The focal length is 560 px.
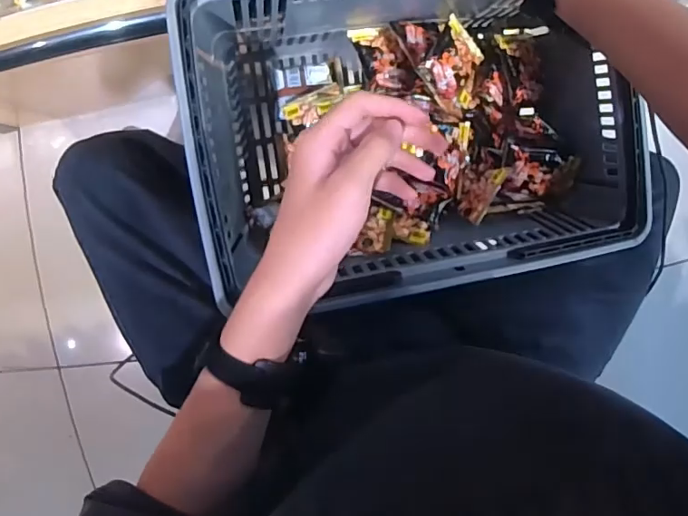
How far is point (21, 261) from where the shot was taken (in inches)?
41.51

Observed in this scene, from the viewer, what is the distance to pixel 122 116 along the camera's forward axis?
3.237 ft

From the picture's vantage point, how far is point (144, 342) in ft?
1.727

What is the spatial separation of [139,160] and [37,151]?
0.630 m

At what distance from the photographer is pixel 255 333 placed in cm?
35.1

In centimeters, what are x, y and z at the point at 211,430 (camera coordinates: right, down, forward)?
(-9.0, 11.9, 36.3)

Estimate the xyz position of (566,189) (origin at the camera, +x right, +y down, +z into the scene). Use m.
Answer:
(0.288, -0.084, 0.678)

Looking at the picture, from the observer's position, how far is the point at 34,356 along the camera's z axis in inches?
43.71

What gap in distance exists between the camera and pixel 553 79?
0.646 meters

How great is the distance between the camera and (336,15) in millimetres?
670

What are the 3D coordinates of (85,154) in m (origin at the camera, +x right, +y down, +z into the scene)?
(-0.276, -0.107, 0.545)

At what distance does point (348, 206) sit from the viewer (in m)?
0.335

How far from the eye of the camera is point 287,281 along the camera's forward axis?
0.342 meters
